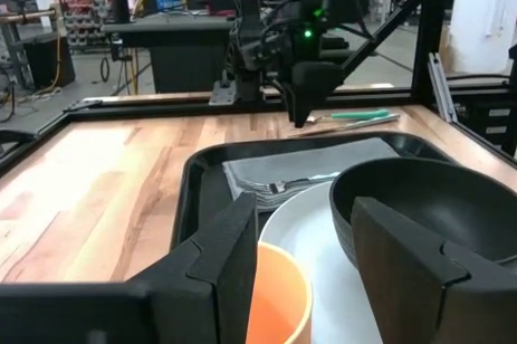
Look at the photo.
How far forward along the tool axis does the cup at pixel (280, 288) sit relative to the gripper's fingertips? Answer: 0.079 meters
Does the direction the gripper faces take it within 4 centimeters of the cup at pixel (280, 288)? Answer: no
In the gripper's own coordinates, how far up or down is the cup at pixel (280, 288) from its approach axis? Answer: 0.099 meters down
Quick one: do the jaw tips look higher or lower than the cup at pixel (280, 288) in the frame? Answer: higher
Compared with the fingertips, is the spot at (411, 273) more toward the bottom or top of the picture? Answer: bottom
